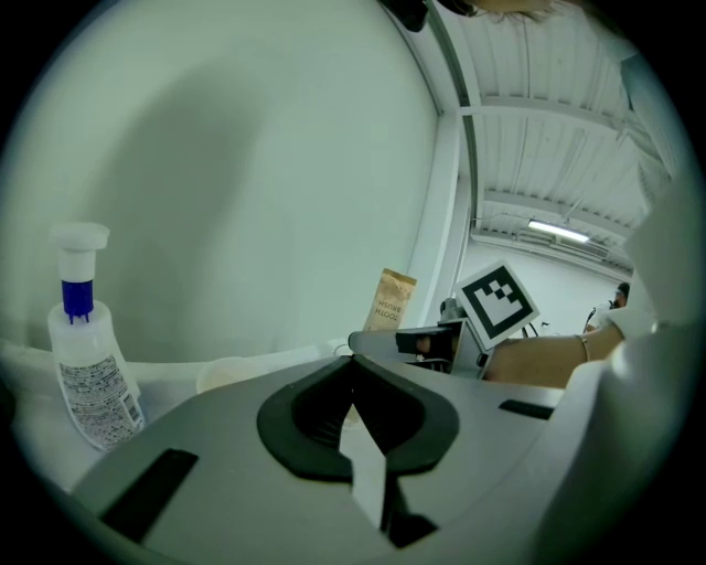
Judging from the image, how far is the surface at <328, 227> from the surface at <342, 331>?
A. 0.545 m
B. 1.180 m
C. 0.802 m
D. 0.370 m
D
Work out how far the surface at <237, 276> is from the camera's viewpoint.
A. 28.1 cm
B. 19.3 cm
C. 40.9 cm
A
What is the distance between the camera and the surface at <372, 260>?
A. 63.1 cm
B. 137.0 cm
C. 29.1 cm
A
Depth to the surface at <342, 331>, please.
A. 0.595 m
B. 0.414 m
A
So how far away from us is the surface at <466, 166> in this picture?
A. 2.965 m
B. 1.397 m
B
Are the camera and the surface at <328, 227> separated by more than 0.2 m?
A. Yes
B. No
A
